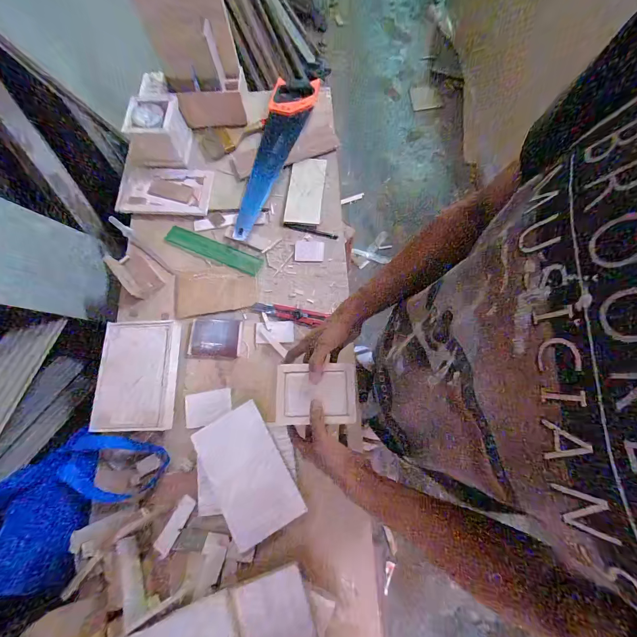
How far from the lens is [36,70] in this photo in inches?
26.40

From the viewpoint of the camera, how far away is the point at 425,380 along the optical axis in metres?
0.328

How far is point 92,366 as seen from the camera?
2.560ft

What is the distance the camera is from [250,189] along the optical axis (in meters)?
0.759

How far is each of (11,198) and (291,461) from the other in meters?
0.918

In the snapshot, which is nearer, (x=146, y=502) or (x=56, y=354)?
(x=146, y=502)

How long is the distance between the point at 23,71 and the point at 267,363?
33.69 inches

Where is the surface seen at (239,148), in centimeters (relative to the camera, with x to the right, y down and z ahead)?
(-20.7, -44.7, 78.0)

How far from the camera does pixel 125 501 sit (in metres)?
0.546

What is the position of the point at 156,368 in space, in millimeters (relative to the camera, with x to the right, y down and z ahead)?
(-323, 100, 590)

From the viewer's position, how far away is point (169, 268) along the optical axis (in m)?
0.697

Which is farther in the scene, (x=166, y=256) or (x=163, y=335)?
(x=166, y=256)

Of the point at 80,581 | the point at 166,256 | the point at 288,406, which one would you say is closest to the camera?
the point at 288,406

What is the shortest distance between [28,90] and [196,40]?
0.410m

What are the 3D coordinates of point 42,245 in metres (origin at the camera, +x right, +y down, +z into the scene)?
(-0.633, -0.168, 0.680)

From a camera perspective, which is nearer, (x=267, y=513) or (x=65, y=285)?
(x=267, y=513)

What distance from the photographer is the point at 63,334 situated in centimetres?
73.3

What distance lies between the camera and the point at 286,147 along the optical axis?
79.0 centimetres

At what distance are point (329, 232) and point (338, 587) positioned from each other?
69.8 cm

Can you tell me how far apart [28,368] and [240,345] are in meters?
0.507

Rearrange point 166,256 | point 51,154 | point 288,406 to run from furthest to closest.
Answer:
point 51,154 > point 166,256 > point 288,406

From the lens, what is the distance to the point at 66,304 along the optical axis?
729 millimetres

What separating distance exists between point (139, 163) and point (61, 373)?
56.2 centimetres
